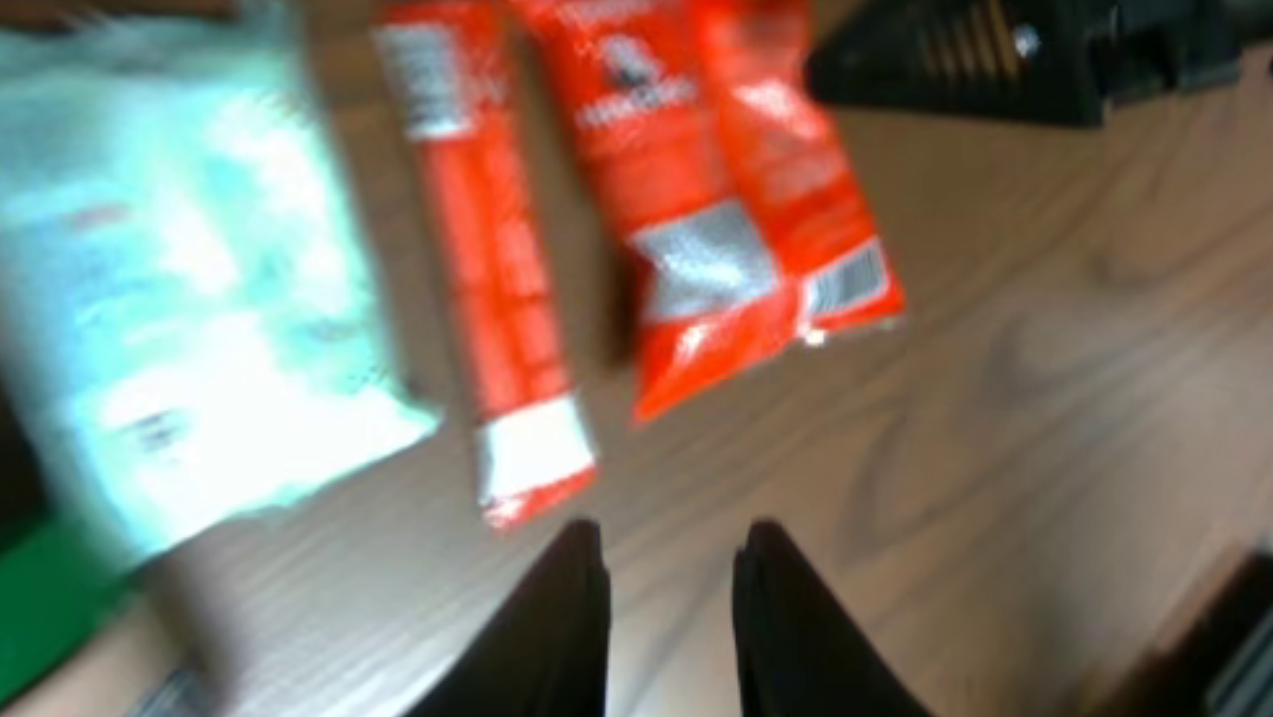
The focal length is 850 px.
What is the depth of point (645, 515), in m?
0.281
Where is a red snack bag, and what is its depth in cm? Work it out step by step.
Pixel: (435, 32)
Endpoints: (430, 1), (545, 507)
Apparent size = √((545 − 430)² + (507 − 1)²) = 519 px
Physical size ≈ 15.7 cm
Distance = focal length × physical size / apparent size = 850 × 15.7 / 519 = 25.7 cm
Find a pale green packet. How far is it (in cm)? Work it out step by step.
Pixel: (123, 146)
Endpoints: (76, 30), (261, 508)
Apparent size = √((261 − 76)² + (508 − 30)²) = 513 px
Physical size ≈ 12.4 cm
Distance = focal length × physical size / apparent size = 850 × 12.4 / 513 = 20.5 cm
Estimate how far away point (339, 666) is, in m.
0.237
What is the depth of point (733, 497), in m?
0.297
